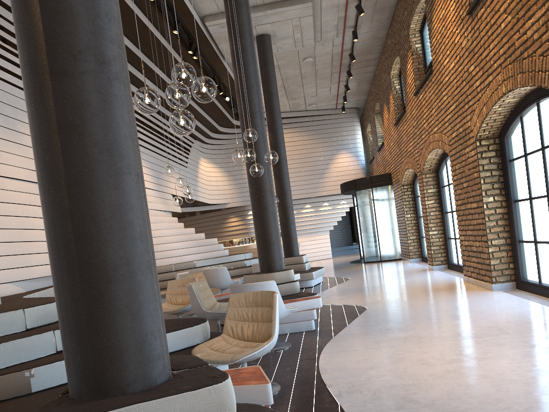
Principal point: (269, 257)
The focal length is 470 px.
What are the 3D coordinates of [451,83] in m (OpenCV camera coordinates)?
(2.96, -2.82, 7.68)

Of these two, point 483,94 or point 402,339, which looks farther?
point 483,94

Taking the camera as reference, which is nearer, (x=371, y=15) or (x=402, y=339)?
(x=402, y=339)

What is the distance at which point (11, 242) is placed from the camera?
21.7 ft

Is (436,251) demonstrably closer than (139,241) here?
No

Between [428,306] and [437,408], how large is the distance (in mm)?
3679

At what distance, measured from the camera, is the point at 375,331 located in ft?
17.3

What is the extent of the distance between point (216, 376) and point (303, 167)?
18.2 m

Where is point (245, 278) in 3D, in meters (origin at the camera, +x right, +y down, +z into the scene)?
(-0.35, 0.32, 7.01)

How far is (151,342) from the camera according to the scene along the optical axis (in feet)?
5.62

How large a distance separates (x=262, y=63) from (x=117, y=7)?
1012cm

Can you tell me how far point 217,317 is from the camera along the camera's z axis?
5894 mm

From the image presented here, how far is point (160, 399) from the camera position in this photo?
5.10ft

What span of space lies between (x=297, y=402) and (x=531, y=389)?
1534 mm

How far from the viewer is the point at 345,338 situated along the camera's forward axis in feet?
17.0

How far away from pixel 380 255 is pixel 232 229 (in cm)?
729

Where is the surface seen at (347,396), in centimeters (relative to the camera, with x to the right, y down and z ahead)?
(55, 99, 335)

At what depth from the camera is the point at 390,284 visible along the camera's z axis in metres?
9.24

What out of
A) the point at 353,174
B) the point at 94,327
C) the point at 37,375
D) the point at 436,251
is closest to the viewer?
the point at 94,327

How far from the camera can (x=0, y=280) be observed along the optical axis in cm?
614

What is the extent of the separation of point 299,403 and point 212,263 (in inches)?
360

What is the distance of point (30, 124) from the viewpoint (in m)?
1.67

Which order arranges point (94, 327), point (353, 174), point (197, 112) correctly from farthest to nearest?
1. point (353, 174)
2. point (197, 112)
3. point (94, 327)
